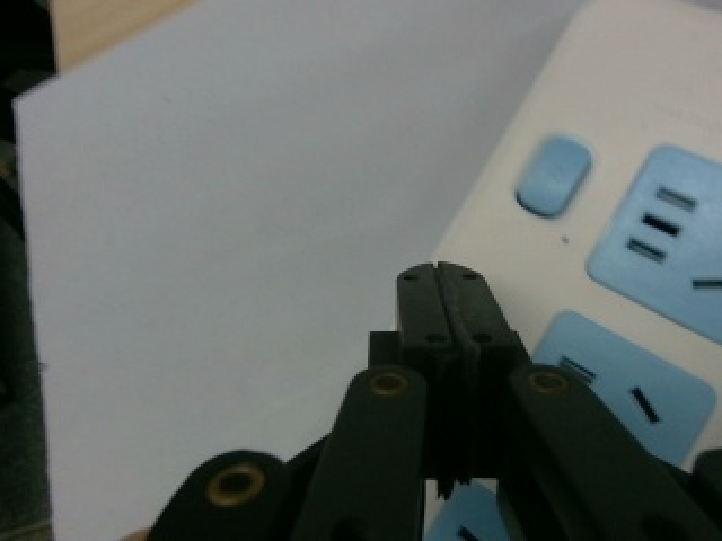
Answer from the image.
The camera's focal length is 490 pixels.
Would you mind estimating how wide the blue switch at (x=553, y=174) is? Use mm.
My estimate is 12 mm.
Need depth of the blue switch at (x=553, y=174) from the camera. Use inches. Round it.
Somewhere near 4 in.
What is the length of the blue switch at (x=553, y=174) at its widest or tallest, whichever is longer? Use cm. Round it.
around 2 cm
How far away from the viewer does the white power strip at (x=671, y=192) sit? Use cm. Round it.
Looks like 10 cm.
